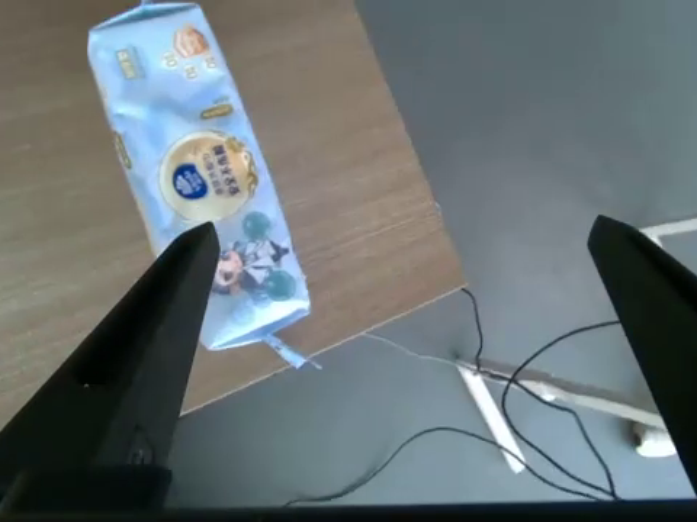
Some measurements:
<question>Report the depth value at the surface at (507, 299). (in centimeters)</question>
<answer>124.0 cm</answer>
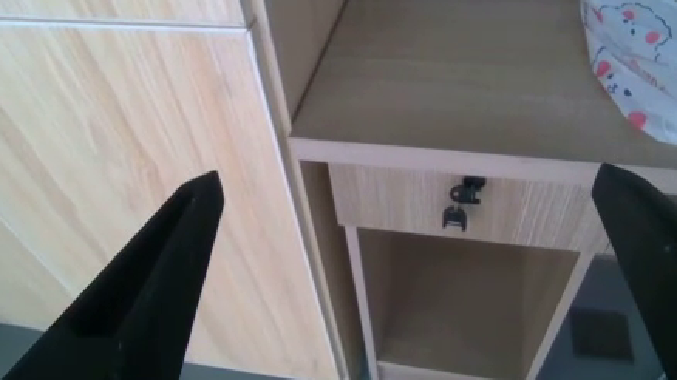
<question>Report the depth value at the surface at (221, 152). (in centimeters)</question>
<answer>50.9 cm</answer>
